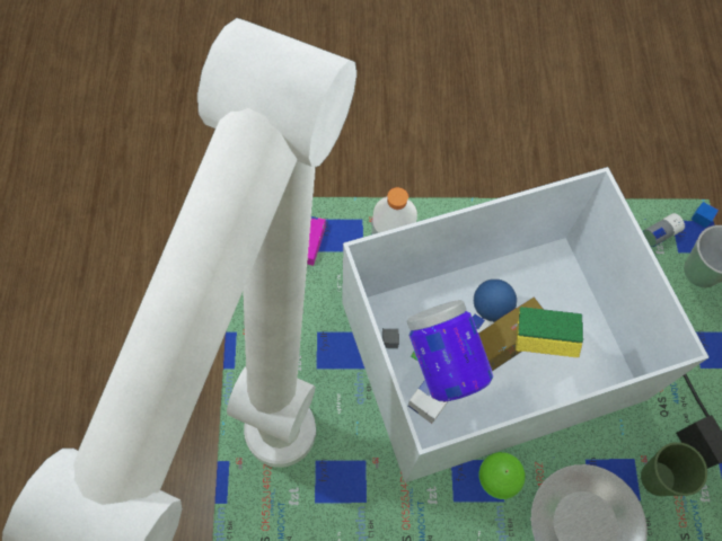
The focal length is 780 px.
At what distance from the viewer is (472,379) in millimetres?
1020

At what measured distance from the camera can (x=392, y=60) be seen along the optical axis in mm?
2258

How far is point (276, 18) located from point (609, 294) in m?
1.477

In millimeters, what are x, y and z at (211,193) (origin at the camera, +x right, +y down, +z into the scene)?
(-100, -52, 526)

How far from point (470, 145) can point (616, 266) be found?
1.029 m

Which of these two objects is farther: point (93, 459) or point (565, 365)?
point (565, 365)

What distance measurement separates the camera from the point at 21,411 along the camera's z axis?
181.6 cm

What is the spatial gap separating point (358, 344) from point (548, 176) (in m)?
1.094

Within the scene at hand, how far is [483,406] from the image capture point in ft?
3.944

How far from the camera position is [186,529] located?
172.2 centimetres

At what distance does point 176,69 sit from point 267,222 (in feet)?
5.962

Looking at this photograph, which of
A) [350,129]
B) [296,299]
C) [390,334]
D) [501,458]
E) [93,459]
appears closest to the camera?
[93,459]

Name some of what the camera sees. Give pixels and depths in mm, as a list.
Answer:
- ball [494,299]: 1168 mm
- cup [675,471]: 1161 mm
- box [704,440]: 1124 mm
- sponge [549,331]: 1054 mm

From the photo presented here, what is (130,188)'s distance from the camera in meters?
2.062

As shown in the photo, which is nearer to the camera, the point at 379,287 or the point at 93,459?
the point at 93,459

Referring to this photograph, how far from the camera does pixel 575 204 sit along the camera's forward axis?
1203 mm

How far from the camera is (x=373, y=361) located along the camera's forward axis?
110.6cm

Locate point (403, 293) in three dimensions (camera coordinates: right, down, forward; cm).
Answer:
(6.9, 3.8, 127.4)
